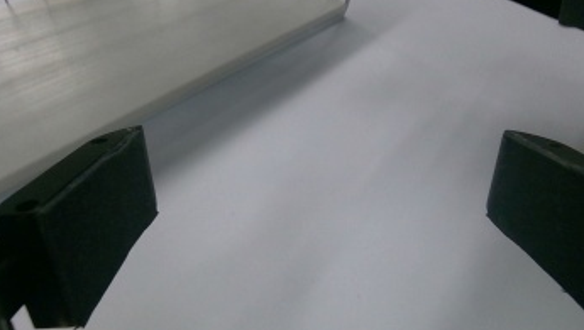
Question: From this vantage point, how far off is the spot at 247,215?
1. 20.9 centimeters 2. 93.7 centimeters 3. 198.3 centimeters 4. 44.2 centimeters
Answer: 1

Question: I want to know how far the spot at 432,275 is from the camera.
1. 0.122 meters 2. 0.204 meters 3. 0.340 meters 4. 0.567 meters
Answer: 2

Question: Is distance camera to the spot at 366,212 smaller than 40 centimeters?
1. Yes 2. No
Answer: 1

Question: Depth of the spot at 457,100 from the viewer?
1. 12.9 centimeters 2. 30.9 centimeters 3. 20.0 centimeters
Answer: 2

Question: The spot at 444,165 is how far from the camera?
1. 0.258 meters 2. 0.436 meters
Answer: 1

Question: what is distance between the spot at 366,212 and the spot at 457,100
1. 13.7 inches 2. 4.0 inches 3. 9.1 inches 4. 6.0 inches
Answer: 4

